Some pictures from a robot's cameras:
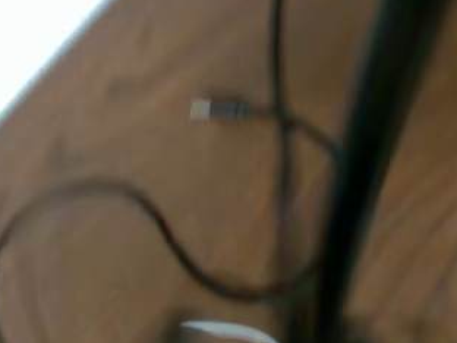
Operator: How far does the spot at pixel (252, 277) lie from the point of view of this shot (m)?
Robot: Maybe 0.294 m.
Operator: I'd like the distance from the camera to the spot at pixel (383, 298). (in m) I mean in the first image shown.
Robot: Its depth is about 0.257 m.
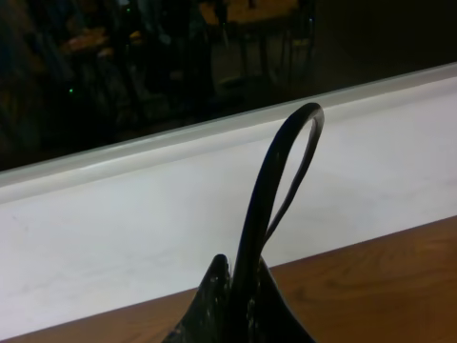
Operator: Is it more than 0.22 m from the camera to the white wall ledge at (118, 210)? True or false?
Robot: True
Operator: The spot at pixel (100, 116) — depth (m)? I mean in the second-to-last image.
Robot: Somewhere near 0.381 m.
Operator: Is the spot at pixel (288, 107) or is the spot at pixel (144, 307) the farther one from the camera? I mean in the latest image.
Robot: That's the spot at pixel (144, 307).
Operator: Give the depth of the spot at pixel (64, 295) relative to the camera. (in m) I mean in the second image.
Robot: The depth is 0.612 m.
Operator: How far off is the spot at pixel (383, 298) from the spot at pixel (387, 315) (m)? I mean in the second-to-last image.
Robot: Looks like 0.009 m.
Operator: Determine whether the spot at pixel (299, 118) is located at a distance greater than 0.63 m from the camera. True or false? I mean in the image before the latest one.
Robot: False
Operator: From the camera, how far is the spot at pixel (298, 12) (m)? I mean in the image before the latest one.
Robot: It's about 0.319 m away.
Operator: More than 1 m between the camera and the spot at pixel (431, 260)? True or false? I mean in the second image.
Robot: False
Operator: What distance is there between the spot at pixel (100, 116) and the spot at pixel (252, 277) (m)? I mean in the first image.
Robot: About 0.181 m.
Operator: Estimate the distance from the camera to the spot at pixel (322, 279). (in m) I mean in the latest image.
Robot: I'd estimate 0.678 m.
